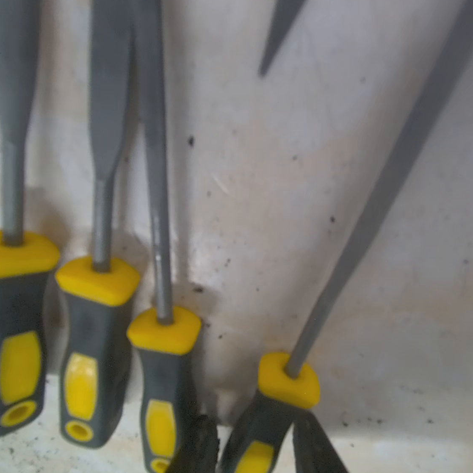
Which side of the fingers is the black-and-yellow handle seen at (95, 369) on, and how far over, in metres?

Something like 0.041 metres to the left.

